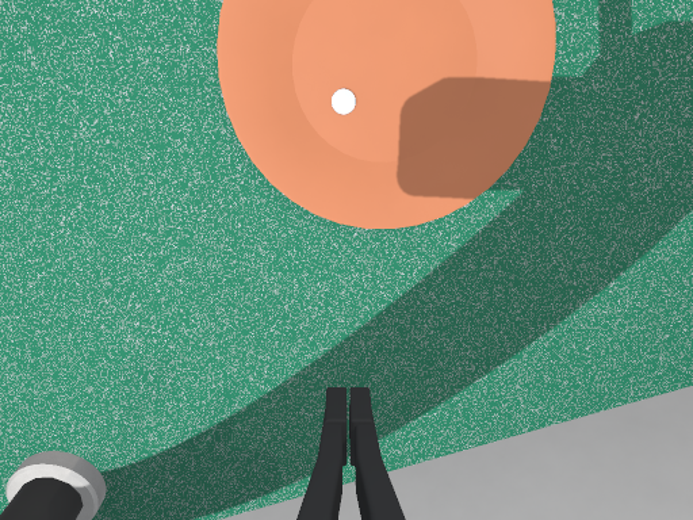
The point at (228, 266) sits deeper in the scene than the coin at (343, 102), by 5.2 cm.
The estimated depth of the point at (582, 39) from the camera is 33.9 cm.
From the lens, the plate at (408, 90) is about 34.5 cm away.
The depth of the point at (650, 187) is 38.1 cm.
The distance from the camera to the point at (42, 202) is 37.3 cm.
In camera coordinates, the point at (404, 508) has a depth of 59.4 cm.
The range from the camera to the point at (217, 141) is 35.9 cm.
